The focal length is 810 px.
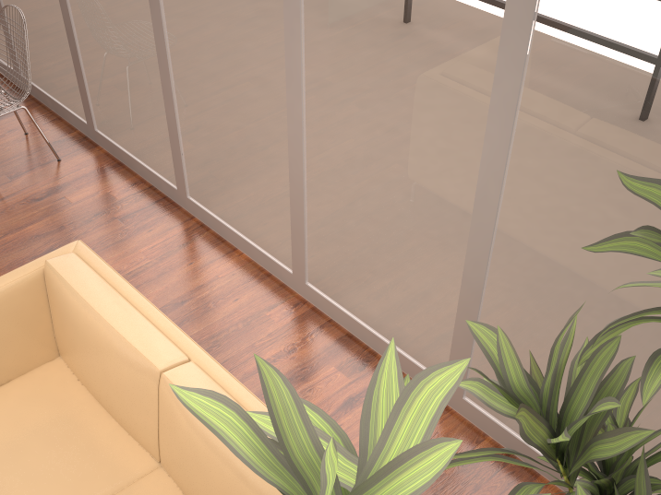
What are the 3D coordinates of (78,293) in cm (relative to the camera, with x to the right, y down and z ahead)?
(-93, 17, 295)

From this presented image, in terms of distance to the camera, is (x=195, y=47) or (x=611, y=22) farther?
(x=195, y=47)

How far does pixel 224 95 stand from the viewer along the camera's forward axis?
3909 millimetres

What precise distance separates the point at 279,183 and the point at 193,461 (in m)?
1.65

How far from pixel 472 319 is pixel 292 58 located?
1271 mm

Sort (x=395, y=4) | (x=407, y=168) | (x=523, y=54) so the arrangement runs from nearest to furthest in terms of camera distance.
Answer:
(x=523, y=54) < (x=395, y=4) < (x=407, y=168)

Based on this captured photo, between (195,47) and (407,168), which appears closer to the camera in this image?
(407,168)

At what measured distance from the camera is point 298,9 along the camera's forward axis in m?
3.23

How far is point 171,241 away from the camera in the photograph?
4550 mm

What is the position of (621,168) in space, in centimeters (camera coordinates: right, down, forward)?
(84, -22, 246)

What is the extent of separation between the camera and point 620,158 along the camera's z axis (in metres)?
2.45

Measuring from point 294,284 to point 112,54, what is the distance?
1691mm

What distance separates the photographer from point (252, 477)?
92.4 inches

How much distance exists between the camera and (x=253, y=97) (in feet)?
12.2

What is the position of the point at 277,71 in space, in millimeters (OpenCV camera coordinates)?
(-226, -733, 3515)

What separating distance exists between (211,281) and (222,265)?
0.45 feet

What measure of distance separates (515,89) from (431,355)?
52.3 inches

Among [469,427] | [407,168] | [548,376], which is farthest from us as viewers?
[469,427]

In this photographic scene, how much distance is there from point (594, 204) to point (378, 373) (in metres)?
1.62

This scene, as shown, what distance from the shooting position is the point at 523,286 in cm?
295

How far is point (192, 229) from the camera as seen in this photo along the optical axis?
4.63 m

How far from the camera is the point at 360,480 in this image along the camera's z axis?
1069mm

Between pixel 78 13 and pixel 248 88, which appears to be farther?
pixel 78 13
